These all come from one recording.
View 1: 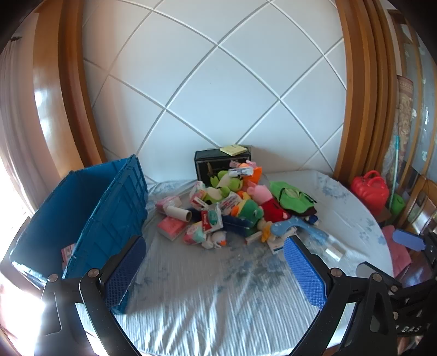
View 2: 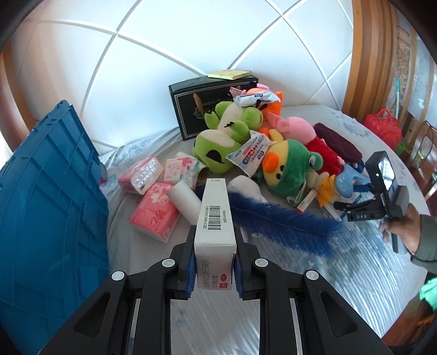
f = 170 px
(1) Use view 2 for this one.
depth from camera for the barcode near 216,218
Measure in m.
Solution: Estimated at 0.12 metres.
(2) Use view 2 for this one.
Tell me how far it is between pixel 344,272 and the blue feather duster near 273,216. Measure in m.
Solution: Somewhere around 0.22 metres.
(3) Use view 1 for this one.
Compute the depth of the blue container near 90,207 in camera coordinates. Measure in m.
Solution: About 0.72 metres.
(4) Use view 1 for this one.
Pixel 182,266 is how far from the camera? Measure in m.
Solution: Pixel 182,266 sits about 0.56 metres away.
